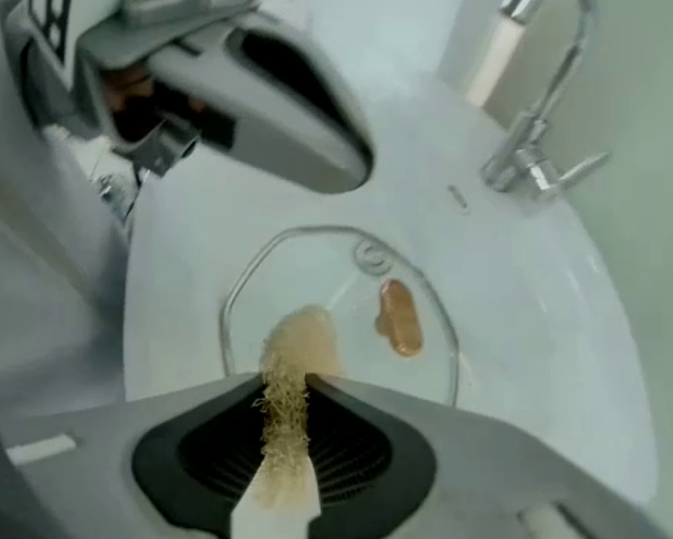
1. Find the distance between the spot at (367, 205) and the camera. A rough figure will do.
42 centimetres
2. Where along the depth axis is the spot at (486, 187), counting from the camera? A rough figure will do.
29 centimetres
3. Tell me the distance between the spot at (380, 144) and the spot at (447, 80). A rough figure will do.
21 centimetres
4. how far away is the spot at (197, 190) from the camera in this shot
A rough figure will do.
35 centimetres
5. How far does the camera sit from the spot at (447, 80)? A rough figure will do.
38 centimetres
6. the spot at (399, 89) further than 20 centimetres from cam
yep
